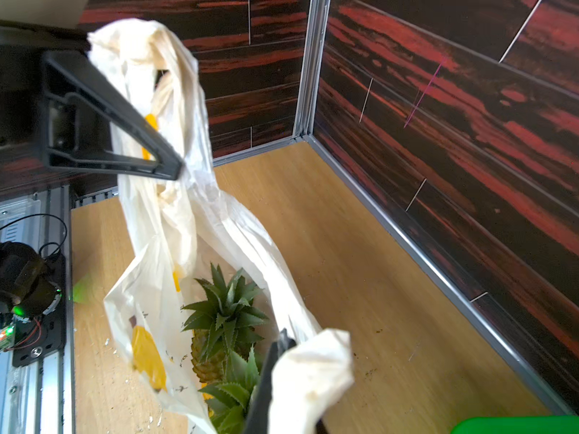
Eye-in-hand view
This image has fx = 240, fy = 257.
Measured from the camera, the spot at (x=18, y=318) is 41.5 cm away.
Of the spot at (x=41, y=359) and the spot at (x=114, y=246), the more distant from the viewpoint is the spot at (x=114, y=246).
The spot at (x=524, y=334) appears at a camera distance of 48.9 cm.
